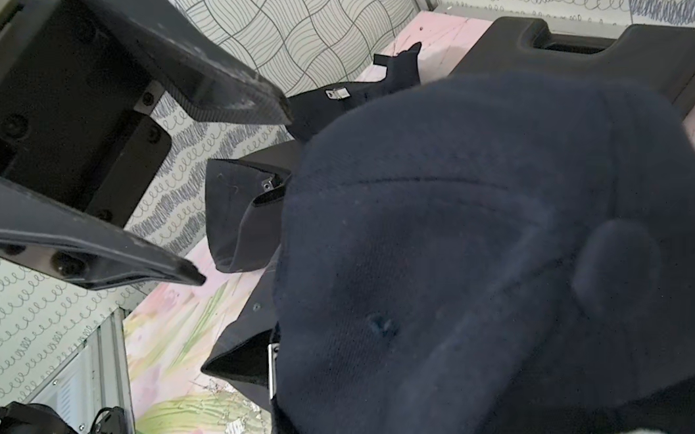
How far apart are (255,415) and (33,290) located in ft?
1.499

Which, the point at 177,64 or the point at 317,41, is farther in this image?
the point at 317,41

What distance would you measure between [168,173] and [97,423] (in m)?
0.345

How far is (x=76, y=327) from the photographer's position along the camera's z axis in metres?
0.763

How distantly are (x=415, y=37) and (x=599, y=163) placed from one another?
0.729m

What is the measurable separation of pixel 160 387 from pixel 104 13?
1.728 feet

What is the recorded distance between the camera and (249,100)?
165 millimetres

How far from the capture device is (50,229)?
14.3 cm

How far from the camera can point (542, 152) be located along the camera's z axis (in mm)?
71

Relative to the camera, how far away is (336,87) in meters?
0.665

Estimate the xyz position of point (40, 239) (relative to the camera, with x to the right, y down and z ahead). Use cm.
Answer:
(-9.3, 0.7, 14.5)

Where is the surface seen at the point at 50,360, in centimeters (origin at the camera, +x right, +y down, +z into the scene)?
(-48.1, 22.2, 76.5)

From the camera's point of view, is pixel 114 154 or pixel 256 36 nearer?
pixel 114 154

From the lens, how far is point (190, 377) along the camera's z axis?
0.566 meters

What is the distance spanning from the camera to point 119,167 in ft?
0.646

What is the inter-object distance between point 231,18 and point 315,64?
14.8 cm

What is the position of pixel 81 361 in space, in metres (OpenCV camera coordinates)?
(-0.422, 0.220, 0.744)

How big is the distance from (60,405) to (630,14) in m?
0.917

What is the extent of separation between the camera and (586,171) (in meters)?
0.066

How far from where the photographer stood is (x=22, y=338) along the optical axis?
0.732 metres

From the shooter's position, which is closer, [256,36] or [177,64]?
[177,64]
